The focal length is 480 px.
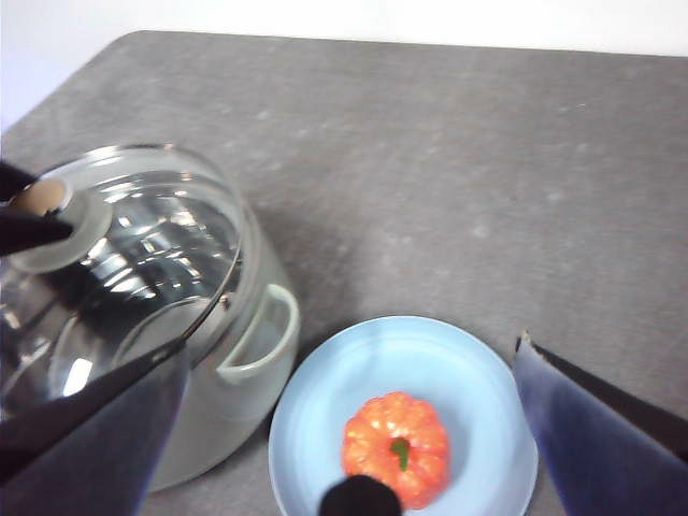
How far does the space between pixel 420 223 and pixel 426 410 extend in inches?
9.02

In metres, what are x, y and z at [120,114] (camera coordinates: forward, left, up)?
(0.752, 0.357, 0.219)

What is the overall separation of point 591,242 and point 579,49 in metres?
0.34

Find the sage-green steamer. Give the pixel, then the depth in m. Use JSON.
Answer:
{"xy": [243, 354], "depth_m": 0.327}

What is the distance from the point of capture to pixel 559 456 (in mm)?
108

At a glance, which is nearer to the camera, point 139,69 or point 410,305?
point 410,305

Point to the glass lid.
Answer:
(139,247)

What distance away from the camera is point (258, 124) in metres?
0.68

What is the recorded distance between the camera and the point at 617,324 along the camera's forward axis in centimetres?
41.3

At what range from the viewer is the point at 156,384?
10.8 cm

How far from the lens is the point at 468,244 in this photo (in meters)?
0.49

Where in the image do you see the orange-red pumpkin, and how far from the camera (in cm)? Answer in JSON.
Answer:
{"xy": [397, 444], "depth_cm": 32.6}

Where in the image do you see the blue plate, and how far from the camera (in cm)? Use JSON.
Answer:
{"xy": [462, 376], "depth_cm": 40.3}

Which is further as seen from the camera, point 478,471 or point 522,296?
point 522,296

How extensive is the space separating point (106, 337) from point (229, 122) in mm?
362

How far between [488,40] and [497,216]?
13.15 inches

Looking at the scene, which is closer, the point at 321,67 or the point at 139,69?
the point at 321,67

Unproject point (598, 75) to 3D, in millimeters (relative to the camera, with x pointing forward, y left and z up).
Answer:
(617, -311, 229)

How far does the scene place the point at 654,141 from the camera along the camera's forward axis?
20.94 inches

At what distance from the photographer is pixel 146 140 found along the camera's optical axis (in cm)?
69.8

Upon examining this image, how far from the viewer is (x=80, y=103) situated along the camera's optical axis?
795 millimetres
